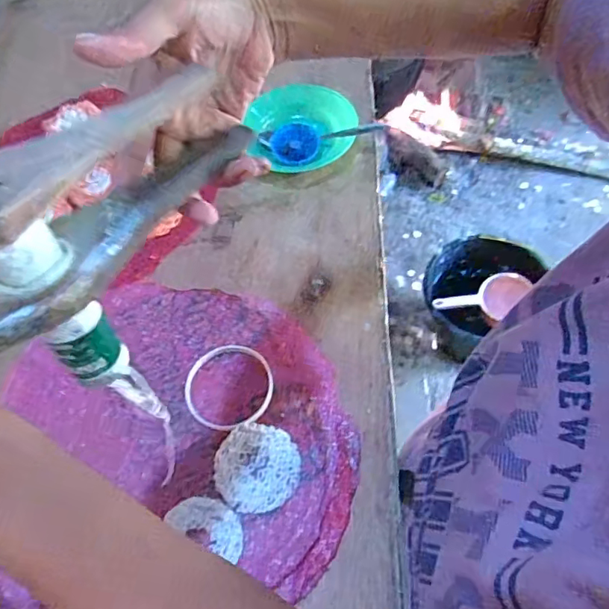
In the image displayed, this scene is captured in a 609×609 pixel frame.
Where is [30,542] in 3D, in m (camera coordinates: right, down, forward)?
(-0.125, 0.108, 0.244)

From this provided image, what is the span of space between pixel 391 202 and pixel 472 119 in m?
0.431

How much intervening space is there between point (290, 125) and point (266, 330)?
29.3 centimetres

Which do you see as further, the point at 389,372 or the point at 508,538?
the point at 389,372

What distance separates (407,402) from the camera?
1.469 meters

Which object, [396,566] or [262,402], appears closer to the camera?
[396,566]

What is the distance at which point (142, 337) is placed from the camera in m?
0.593

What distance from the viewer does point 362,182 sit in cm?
68.1

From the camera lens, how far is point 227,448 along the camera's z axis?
51.6 cm

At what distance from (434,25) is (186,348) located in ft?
1.275

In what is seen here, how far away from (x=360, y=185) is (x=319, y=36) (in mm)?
334

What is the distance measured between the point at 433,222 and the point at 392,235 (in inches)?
6.41

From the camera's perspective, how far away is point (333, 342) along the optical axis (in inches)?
22.48

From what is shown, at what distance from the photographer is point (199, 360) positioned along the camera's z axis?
571 mm

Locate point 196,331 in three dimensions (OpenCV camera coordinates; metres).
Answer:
(-0.119, 0.030, 0.594)

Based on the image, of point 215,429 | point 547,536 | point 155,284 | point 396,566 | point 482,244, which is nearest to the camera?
point 547,536

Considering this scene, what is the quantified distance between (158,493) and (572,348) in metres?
0.385

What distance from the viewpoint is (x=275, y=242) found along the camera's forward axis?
65.7 centimetres

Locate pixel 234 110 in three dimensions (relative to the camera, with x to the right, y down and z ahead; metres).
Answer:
(-0.046, -0.127, 0.351)

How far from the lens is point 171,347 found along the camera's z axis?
586mm

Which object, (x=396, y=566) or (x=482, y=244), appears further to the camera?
(x=482, y=244)

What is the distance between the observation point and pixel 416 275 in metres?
1.715

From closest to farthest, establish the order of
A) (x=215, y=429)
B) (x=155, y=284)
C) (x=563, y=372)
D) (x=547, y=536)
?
1. (x=547, y=536)
2. (x=563, y=372)
3. (x=215, y=429)
4. (x=155, y=284)
